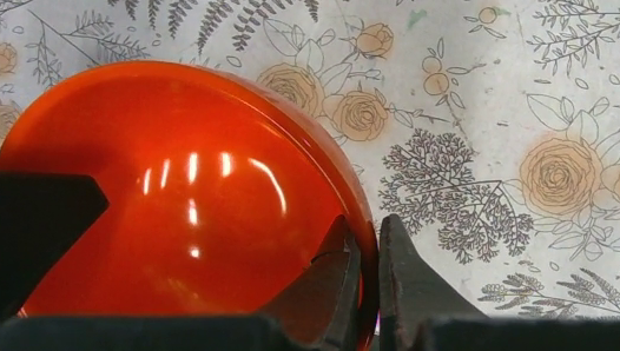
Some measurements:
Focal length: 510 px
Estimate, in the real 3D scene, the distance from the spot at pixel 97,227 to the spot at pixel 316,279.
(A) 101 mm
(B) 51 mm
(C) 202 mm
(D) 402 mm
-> A
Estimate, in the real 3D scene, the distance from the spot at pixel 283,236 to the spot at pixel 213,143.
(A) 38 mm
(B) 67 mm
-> A
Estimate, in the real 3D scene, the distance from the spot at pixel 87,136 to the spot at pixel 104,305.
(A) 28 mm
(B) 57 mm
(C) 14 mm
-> B
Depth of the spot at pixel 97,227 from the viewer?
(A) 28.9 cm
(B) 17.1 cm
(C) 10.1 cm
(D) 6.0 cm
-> B
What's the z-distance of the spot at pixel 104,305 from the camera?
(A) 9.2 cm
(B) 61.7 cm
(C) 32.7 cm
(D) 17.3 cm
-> D
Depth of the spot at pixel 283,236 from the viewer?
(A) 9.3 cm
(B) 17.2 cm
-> B
